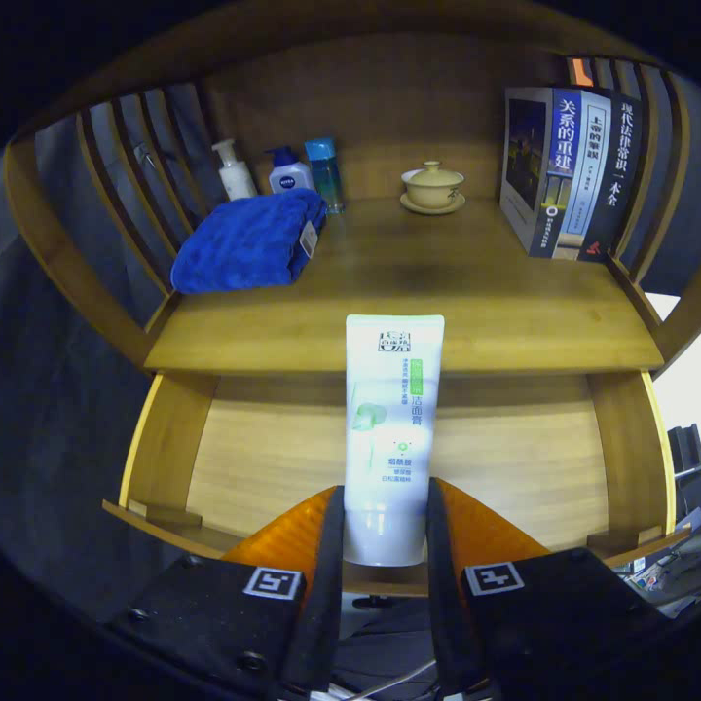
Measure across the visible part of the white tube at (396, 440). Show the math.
True size ≈ 3.8 cm
Edge pixels: (346, 439), (431, 441)
Apparent size = √((431 - 346)² + (441 - 439)²) = 85 px
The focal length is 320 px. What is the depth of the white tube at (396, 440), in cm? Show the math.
Distance from the camera = focal length × true size / apparent size = 320 × 3.8 / 85 = 14.3 cm
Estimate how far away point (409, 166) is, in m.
0.429
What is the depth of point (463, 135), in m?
0.368
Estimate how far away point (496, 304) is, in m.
0.310
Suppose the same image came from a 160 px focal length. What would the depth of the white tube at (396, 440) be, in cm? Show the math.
Distance from the camera = focal length × true size / apparent size = 160 × 3.8 / 85 = 7.2 cm
